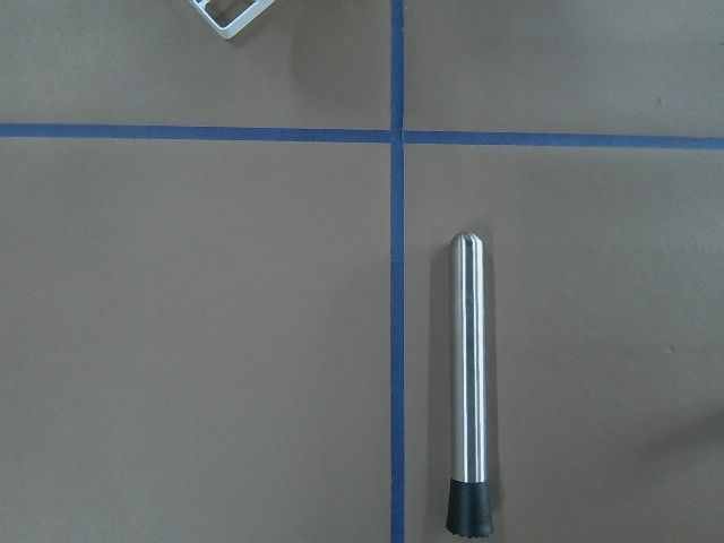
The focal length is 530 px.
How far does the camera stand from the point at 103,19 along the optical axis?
0.392 meters

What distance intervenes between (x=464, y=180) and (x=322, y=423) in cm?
20.8

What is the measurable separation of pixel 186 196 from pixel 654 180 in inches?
13.95

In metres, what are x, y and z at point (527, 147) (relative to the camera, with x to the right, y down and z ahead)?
(0.126, -0.097, 0.401)

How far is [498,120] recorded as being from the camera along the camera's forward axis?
15.79 inches

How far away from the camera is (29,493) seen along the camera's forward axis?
1.202 ft

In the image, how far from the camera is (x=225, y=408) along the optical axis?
37.7 cm

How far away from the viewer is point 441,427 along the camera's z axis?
0.383 meters

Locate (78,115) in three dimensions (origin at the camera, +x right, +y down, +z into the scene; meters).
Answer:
(-0.209, -0.117, 0.387)

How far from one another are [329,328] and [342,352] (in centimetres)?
2.0

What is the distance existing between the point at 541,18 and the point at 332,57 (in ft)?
0.544

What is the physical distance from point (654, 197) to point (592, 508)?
0.238 meters

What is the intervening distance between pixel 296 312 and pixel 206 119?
15.9 centimetres

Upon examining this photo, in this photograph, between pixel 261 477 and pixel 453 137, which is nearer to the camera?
pixel 261 477

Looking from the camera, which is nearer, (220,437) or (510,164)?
(220,437)

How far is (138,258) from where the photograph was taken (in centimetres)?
38.1

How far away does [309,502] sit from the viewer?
375 mm

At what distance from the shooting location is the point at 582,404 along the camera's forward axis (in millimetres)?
389

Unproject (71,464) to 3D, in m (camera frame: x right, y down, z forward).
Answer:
(-0.205, 0.134, 0.369)

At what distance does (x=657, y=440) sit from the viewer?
15.33 inches

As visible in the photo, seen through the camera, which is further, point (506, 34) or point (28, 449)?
point (506, 34)
